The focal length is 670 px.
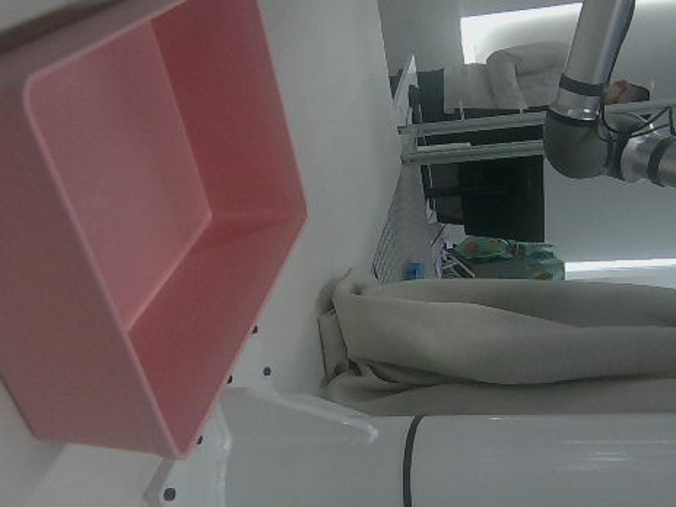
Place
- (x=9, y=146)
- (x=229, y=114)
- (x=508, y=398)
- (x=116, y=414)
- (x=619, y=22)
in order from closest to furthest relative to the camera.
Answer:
(x=9, y=146), (x=116, y=414), (x=229, y=114), (x=508, y=398), (x=619, y=22)

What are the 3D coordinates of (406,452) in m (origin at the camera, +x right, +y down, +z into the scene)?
(0.063, 0.182, 0.616)

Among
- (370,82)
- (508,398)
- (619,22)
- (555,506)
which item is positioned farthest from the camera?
(370,82)

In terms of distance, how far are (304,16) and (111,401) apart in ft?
2.592

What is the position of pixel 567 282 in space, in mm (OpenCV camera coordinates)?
(359, 46, 1037)

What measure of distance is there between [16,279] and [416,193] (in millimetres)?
1703

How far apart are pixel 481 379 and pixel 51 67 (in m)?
0.779

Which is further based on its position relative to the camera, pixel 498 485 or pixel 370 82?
pixel 370 82

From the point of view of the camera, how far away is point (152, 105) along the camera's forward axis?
0.601 metres

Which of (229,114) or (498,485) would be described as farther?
(229,114)

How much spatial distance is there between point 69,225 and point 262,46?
1.028 ft

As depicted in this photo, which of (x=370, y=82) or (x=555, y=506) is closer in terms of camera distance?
(x=555, y=506)

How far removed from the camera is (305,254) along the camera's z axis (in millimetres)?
986

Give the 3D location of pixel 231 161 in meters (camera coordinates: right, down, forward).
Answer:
(-0.103, -0.090, 0.660)

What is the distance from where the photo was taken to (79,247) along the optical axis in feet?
1.122

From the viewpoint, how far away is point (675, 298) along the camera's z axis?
988 mm

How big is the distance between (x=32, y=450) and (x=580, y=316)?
0.798m

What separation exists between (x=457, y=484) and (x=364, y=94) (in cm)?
98.5

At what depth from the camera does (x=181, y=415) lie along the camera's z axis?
17.80 inches

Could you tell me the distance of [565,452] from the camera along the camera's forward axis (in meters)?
0.579

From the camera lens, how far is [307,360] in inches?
37.92

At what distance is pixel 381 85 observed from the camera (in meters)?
1.588

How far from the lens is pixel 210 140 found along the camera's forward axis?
2.143 ft
